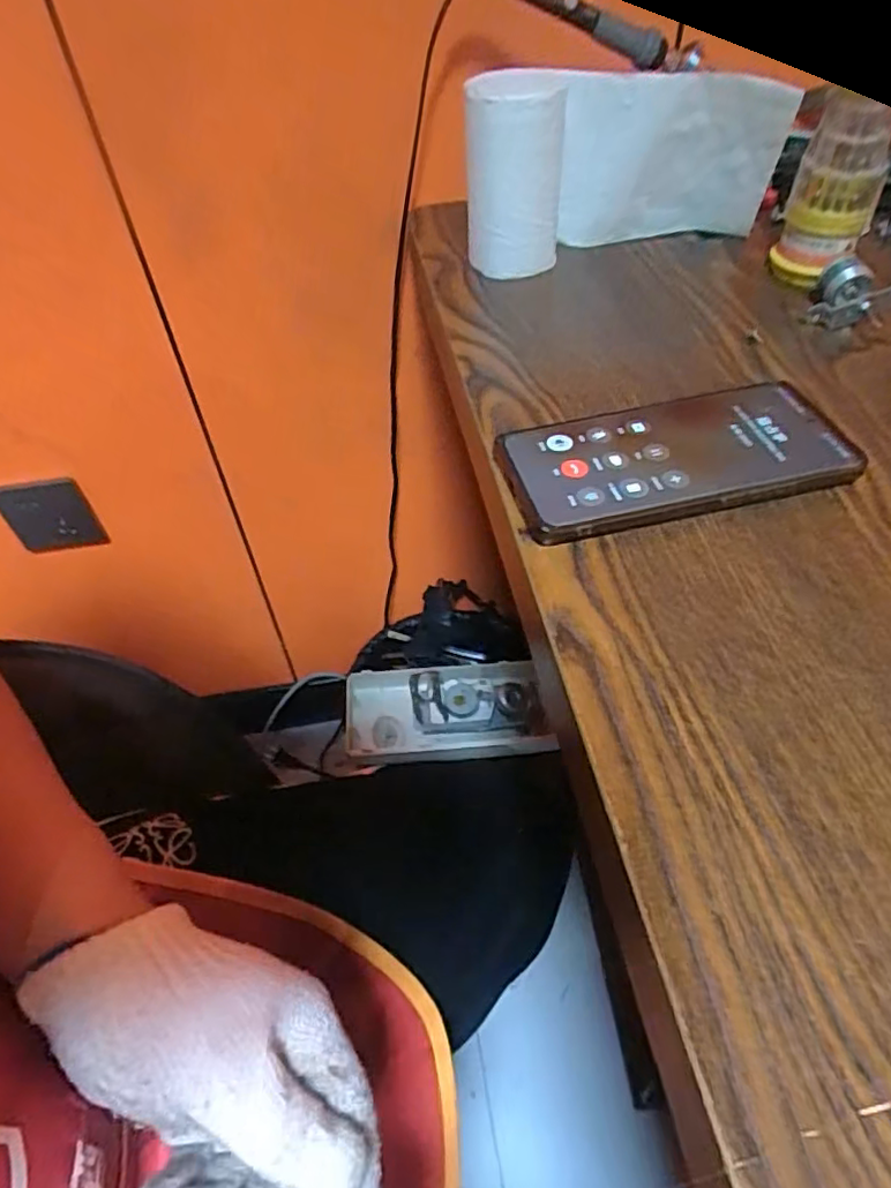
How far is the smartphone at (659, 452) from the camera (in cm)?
31.8
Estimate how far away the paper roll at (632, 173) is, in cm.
40.6
